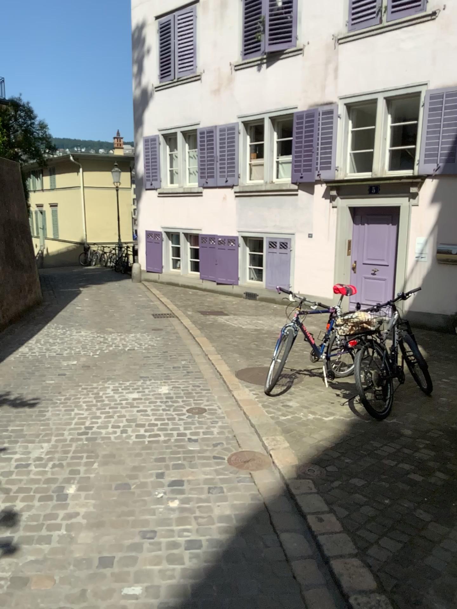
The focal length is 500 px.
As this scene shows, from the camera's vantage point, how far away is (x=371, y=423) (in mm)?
4074

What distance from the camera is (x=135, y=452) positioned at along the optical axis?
11.4 ft

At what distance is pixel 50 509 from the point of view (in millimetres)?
2734

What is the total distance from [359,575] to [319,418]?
76.5 inches

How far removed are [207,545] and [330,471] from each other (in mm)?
1070

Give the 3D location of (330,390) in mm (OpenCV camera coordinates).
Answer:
(989, 853, 4914)

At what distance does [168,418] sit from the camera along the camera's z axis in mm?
4121

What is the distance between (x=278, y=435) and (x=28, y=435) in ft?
6.12

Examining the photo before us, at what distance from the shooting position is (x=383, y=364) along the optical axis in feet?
14.7

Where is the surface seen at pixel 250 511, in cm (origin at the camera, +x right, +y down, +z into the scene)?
(11, 115, 278)

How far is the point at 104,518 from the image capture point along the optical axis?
266 centimetres

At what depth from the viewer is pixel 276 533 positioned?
259cm

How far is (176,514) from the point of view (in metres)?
2.73

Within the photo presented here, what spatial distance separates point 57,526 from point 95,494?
1.10 feet

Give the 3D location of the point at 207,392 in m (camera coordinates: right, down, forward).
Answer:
(-0.21, 0.85, 4.79)

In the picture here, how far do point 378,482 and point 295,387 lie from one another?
1.92 m

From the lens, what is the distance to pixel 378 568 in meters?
2.28
